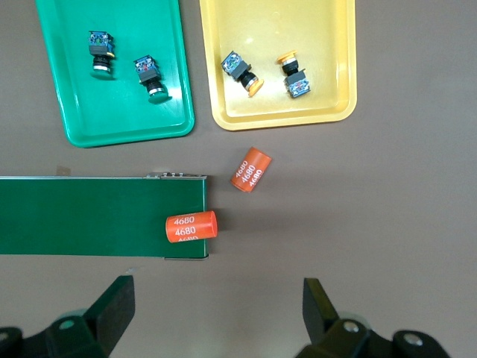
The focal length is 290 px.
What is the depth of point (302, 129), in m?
0.555
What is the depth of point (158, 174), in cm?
58.1
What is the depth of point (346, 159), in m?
0.561
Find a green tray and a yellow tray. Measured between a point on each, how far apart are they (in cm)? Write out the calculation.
Green tray: at (119, 130), depth: about 57.0 cm
Yellow tray: at (276, 112), depth: about 55.3 cm
Gap in the image plane: about 31.0 cm
Depth gap = 57.0 - 55.3 = 1.7 cm
Straight-line distance = sqrt(gap in the image plane^2 + depth gap^2) = sqrt(31.0^2 + 1.7^2) = 31.0 cm
